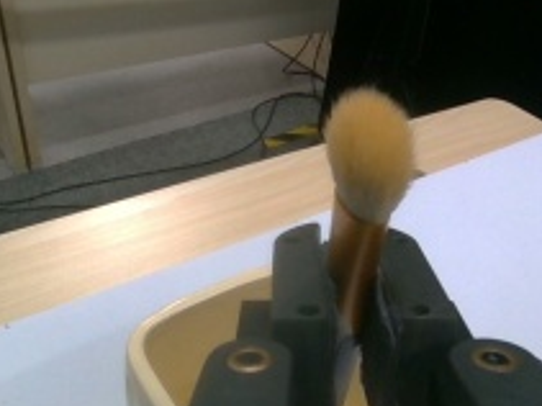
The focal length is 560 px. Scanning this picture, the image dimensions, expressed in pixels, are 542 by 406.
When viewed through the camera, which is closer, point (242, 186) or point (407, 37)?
point (242, 186)

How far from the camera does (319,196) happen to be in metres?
0.472

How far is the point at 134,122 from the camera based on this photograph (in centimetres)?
170.5

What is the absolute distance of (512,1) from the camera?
122.5cm

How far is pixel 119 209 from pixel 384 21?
115.9 centimetres

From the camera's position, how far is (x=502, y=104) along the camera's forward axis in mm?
669

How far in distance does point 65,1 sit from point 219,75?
62.9 centimetres

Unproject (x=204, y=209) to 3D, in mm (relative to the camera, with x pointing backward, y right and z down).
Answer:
(-439, -52, 6)

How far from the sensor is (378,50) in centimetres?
146.9

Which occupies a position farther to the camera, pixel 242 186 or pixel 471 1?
pixel 471 1

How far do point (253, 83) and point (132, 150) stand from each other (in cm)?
52.8

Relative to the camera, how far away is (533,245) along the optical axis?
1.386 ft

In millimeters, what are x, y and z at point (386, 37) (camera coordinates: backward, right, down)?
(-1447, 298, -424)

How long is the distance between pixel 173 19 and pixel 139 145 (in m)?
0.375

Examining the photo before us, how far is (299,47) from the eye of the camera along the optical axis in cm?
195.9

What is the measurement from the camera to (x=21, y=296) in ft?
1.145

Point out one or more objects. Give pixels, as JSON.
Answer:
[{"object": "makeup brush", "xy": [363, 201]}]

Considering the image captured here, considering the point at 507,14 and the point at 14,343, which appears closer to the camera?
the point at 14,343
